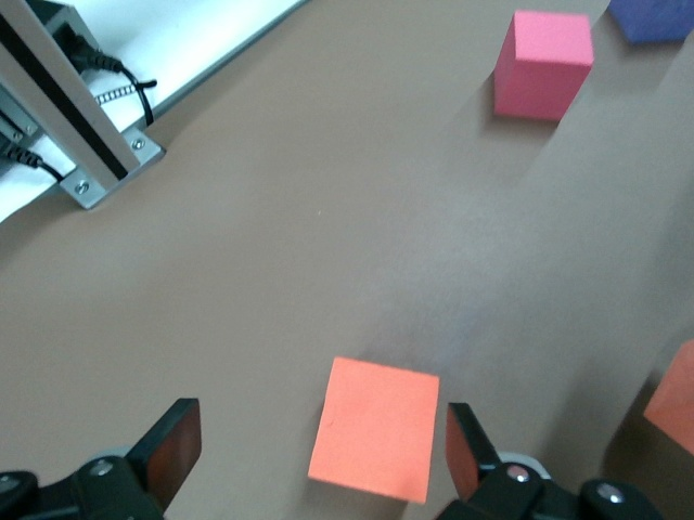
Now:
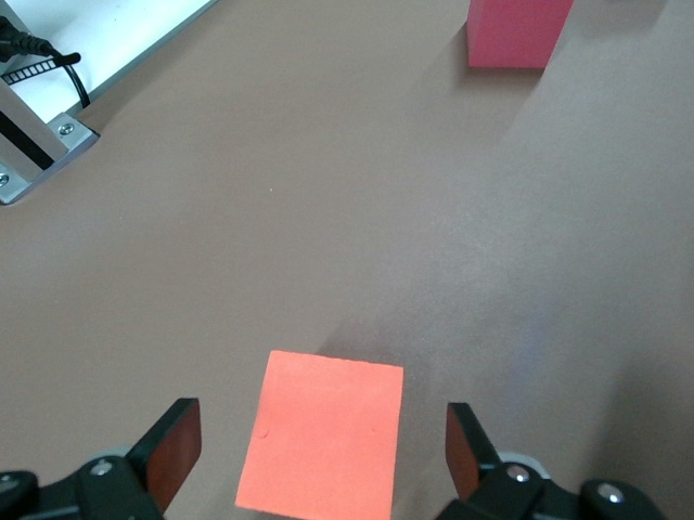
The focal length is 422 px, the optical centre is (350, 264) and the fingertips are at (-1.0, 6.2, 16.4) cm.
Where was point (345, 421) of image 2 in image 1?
[393, 418]
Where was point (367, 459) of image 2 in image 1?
[409, 450]
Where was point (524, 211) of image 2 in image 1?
[534, 248]
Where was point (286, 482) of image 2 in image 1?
[348, 462]
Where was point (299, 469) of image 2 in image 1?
[358, 453]
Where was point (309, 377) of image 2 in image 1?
[365, 380]
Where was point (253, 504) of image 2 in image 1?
[323, 477]
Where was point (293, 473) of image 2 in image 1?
[353, 456]
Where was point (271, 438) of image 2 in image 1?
[335, 427]
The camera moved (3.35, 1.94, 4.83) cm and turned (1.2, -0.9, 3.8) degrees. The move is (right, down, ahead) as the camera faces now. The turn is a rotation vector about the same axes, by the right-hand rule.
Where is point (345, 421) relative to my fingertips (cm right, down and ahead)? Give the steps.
In image 1: (393, 418)
Lens distortion: small
Without the rotation = (393, 418) rotated by (-1.2, 0.9, -3.8) degrees = (411, 425)
Shift in x = 411 − 345 = 66 px
Pixels from centre = 411 − 350 = 61 px
Depth = (focal length × move right − pixels from centre × move ahead) / shift = (422 × 3.35 − 61 × 4.83) / 66 = (1413.7 − 294.63) / 66 = 1119.07 / 66 = 17.0 cm
Right of the camera = (x − centre x) × depth / focal length = (345 − 350) × 17.0 / 422 = -0.2 cm
Down from the camera = (y − centre y) × depth / focal length = (421 − 264) × 17.0 / 422 = 6.3 cm
From the fingertips = (right, down, depth) − fingertips = (-0.2, 6.3, 17.0) − (-1.0, 6.2, 16.4) = (0.8, 0.1, 0.6) cm
If I closed now, would that point be between the fingertips? maybe
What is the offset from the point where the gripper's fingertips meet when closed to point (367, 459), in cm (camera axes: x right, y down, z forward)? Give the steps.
In image 1: (409, 450)
Lens distortion: small
Without the rotation = (409, 450) rotated by (-1.2, 0.9, -3.8) degrees = (429, 457)
Shift in x = 429 − 367 = 62 px
Pixels from centre = 429 − 350 = 79 px
Depth = (focal length × move right − pixels from centre × move ahead) / shift = (422 × 3.35 − 79 × 4.83) / 62 = (1413.7 − 381.57) / 62 = 1032.13 / 62 = 16.6 cm
Right of the camera = (x − centre x) × depth / focal length = (367 − 350) × 16.6 / 422 = 0.7 cm
Down from the camera = (y − centre y) × depth / focal length = (459 − 264) × 16.6 / 422 = 7.7 cm
From the fingertips = (right, down, depth) − fingertips = (0.7, 7.7, 16.6) − (-1.0, 6.2, 16.4) = (1.7, 1.5, 0.2) cm
If I closed now, would that point be between the fingertips? maybe
